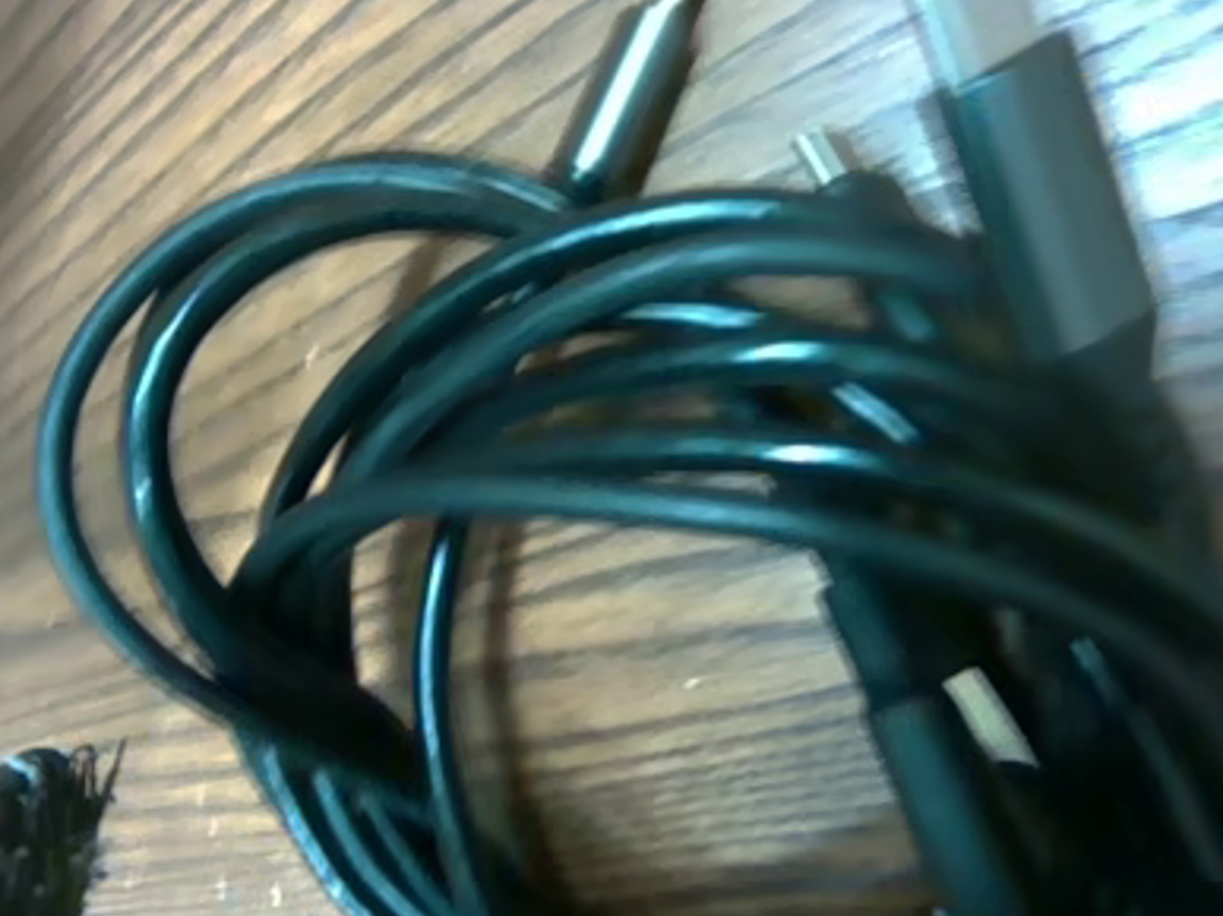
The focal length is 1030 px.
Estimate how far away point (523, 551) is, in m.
0.142
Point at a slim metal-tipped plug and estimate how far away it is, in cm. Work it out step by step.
Pixel: (627, 105)
Edge pixels: (599, 61), (677, 96)
Size in the image = √((677 − 599)² + (96 − 61)²) = 85 px
Actual size ≈ 1.1 cm
Depth = focal length × actual size / size in the image = 1030 × 1.1 / 85 = 13.3 cm
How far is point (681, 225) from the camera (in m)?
0.112
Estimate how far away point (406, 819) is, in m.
0.132
